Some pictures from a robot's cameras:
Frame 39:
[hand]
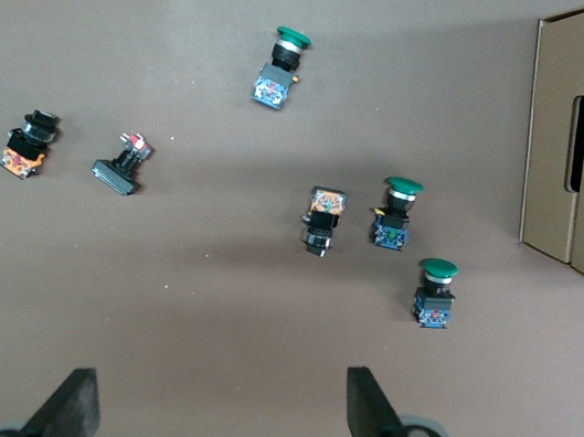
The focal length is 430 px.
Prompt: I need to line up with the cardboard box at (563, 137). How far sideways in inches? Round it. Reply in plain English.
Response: My estimate is 13 inches to the right.

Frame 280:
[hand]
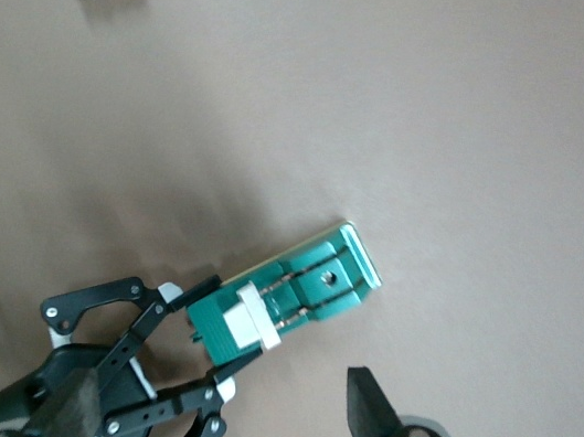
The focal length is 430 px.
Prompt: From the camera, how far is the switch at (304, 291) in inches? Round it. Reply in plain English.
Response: That's 10 inches.

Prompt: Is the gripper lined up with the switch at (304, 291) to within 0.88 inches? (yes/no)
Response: No

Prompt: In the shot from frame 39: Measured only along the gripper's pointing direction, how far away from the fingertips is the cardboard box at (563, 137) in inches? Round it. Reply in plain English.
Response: 10 inches along the approach axis.

